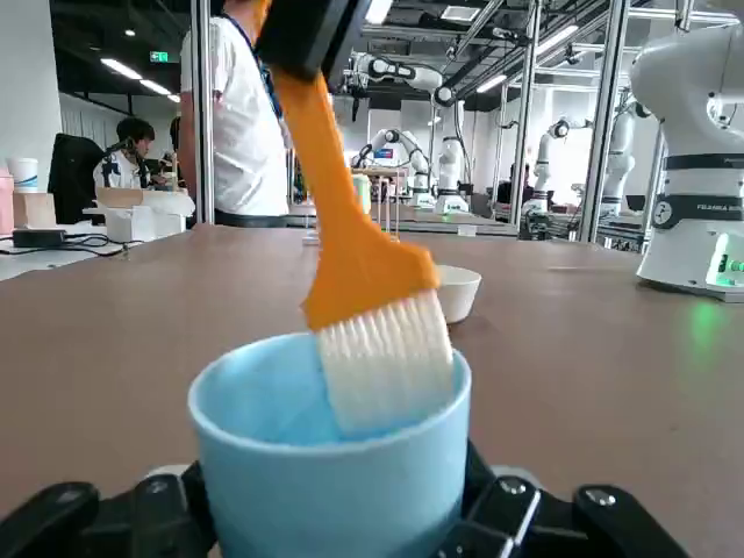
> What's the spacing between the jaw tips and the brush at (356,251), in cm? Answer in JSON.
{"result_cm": 7.2}
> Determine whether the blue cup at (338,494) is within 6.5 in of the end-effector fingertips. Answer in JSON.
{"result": true}
